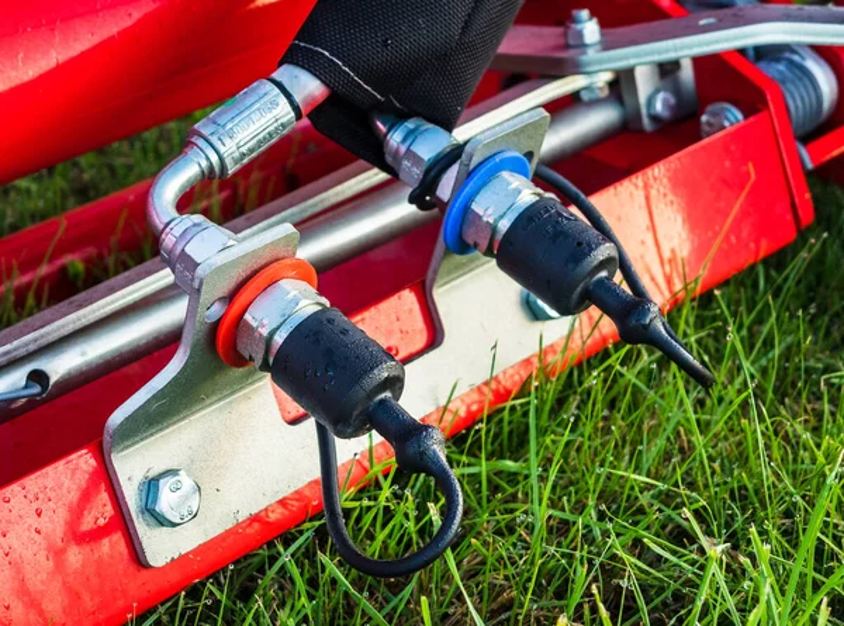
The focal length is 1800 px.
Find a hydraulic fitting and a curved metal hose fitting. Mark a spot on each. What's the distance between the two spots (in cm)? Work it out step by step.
Hydraulic fitting: at (538, 237), depth ≈ 68.7 cm
Curved metal hose fitting: at (235, 137), depth ≈ 70.4 cm
Offset in the image plane ≈ 12.4 cm
Depth offset = 70.4 - 68.7 = 1.7 cm
Distance = √(offset in the image plane² + depth offset²) = √(12.4² + 1.7²) = 12.5 cm
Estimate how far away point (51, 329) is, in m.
0.750
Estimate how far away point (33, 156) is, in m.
0.766
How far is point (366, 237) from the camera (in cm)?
84.6
